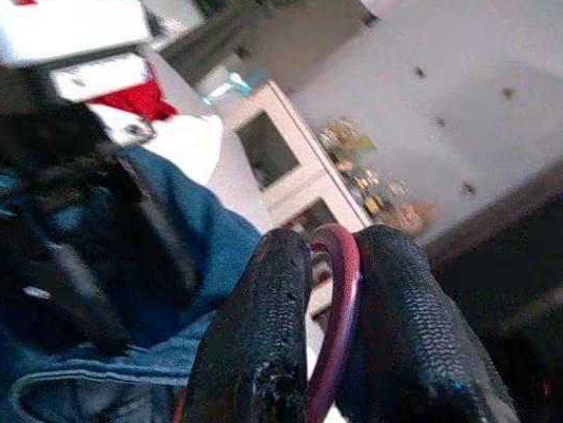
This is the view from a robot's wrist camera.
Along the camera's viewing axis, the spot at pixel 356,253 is 8 cm out.
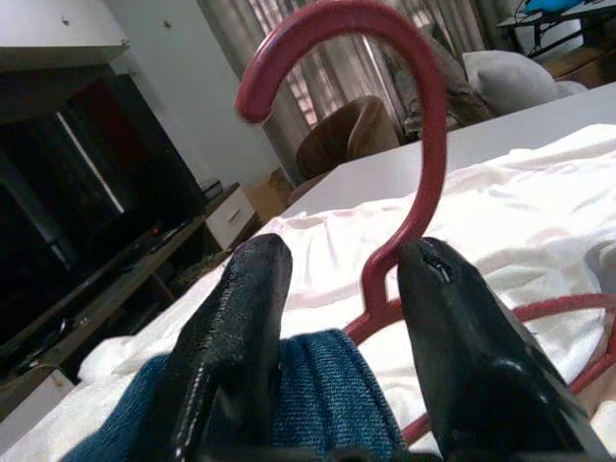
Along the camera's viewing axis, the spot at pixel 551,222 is 37 cm out.
